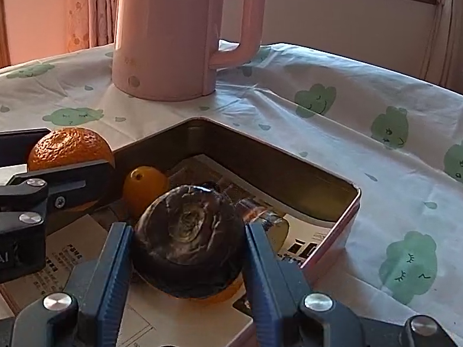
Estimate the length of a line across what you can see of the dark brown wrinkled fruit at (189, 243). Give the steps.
Physical span ≈ 3.5 cm
Edges: (178, 297), (201, 187)
Apparent span = √((201 − 178)² + (297 − 187)²) = 112 px
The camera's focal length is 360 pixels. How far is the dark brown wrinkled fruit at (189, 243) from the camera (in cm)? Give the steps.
Depth = focal length × physical span / apparent span = 360 × 3.5 / 112 = 11.2 cm
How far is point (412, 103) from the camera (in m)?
0.35
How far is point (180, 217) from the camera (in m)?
0.11
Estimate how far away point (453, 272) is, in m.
0.19
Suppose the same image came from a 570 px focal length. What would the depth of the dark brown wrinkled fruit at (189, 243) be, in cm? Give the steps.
Depth = focal length × physical span / apparent span = 570 × 3.5 / 112 = 17.8 cm
